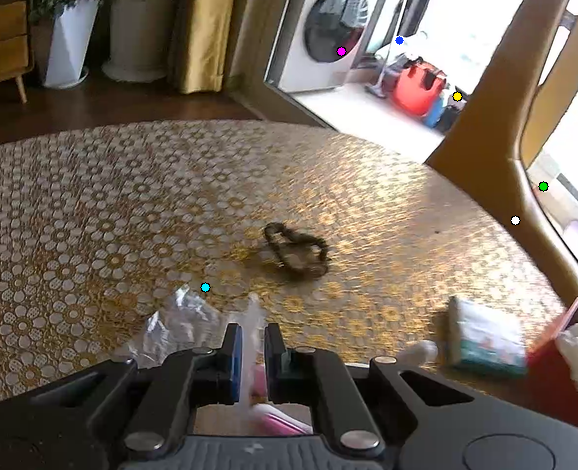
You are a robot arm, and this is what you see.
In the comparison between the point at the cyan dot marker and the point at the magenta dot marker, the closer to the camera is the point at the cyan dot marker.
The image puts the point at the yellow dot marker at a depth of 7.3 ft.
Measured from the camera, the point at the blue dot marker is 7.3 ft away.
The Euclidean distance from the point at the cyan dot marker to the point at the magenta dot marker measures 6.2 ft.
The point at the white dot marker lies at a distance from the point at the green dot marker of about 5.1 ft.
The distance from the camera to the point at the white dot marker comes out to 2.4 ft.
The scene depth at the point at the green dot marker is 6.1 ft.
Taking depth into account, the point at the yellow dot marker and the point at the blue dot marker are 1.8 ft apart.
